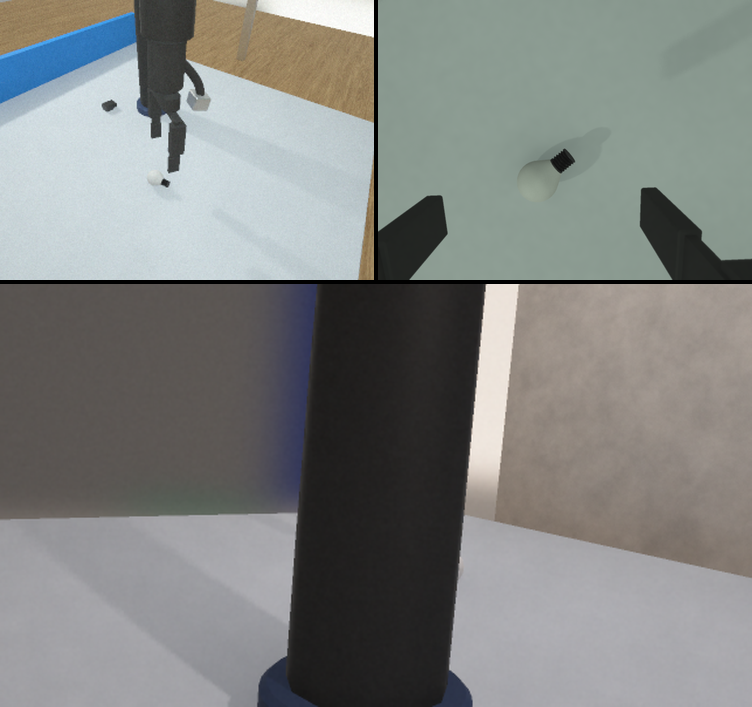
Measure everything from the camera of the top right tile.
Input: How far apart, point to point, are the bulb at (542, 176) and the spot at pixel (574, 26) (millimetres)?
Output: Approx. 114 mm.
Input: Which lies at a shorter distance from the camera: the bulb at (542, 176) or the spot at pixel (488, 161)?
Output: The bulb at (542, 176).
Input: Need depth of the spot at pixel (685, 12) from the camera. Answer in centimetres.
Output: Approx. 16.8 cm.
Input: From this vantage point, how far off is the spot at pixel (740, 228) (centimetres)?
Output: Approx. 21.0 cm.
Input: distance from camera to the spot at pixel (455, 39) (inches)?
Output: Approx. 6.5 in.
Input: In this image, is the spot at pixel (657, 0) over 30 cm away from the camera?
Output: No.
